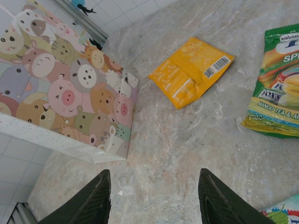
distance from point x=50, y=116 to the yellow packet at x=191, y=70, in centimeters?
Roughly 24.9cm in a straight line.
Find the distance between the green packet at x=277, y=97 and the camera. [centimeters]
The camera is 21.4cm from the green packet at x=277, y=97.
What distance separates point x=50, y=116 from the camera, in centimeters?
Looks like 27.8cm.
